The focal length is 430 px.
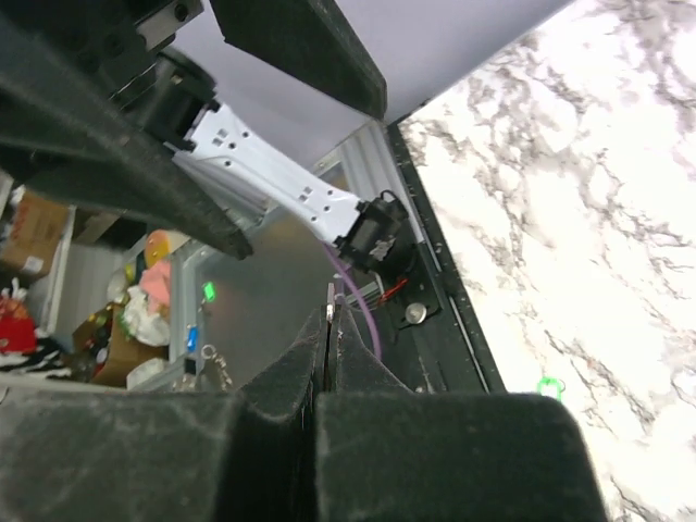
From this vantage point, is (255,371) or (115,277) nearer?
(255,371)

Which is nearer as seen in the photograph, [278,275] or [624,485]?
[624,485]

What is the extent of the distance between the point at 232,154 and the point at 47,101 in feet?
1.113

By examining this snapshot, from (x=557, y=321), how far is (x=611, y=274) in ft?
0.248

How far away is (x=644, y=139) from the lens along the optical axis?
48.6 centimetres

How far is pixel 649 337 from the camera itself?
0.418 meters

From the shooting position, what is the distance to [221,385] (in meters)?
0.762

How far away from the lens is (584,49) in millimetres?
572

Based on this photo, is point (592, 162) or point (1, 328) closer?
point (592, 162)

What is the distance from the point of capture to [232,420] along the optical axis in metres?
0.037

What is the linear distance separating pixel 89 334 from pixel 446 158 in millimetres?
1969

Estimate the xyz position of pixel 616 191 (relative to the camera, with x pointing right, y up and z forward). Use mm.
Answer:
(304, 82, 484)

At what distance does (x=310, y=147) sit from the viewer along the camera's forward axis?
798mm

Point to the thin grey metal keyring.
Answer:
(330, 296)

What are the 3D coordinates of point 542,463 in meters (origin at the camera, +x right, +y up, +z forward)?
(0.014, -0.014, 0.030)

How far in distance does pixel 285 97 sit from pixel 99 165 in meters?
0.628

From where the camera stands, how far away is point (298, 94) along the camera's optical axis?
700 mm

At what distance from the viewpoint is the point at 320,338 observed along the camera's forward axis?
112mm
